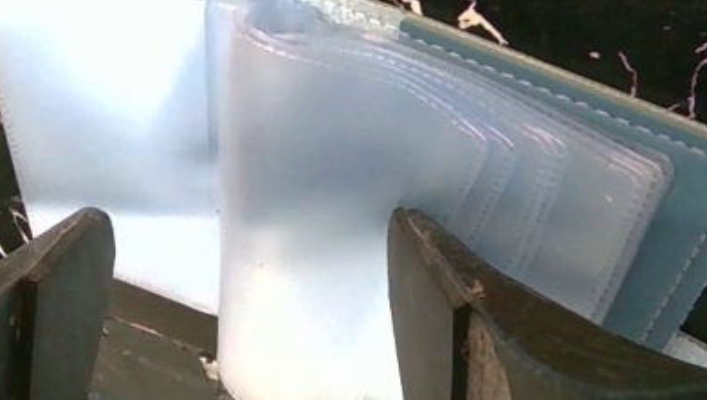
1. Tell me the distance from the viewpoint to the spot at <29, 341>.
9.6 centimeters
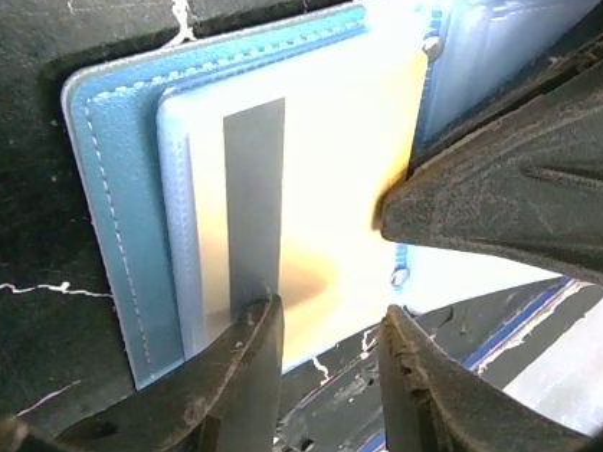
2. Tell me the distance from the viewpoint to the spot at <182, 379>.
9.3 centimeters
